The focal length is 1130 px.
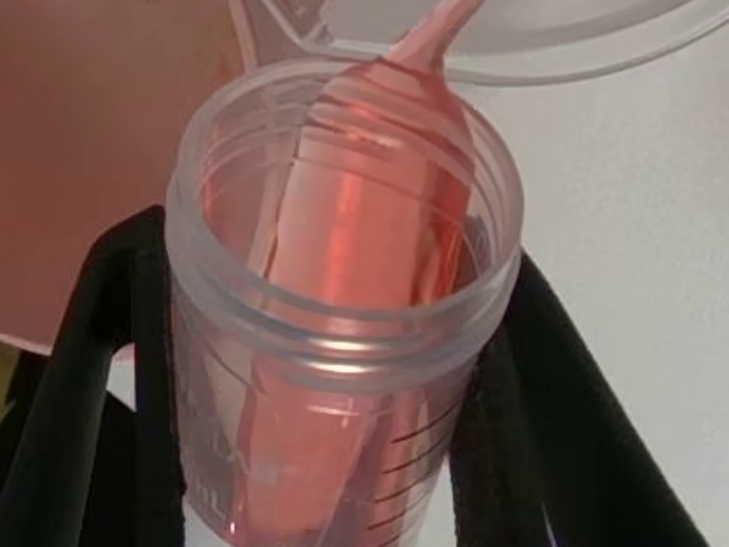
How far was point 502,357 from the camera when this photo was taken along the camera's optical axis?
106 mm

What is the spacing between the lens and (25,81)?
280mm

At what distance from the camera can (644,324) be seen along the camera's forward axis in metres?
0.270

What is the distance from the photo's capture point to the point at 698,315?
10.28 inches

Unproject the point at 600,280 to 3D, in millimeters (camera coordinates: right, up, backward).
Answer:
(53, -2, -269)

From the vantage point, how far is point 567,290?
0.902ft

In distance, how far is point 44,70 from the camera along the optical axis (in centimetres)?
28.1

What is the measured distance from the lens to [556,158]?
0.841ft

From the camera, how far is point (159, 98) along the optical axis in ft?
0.907

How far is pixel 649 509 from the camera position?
87 millimetres
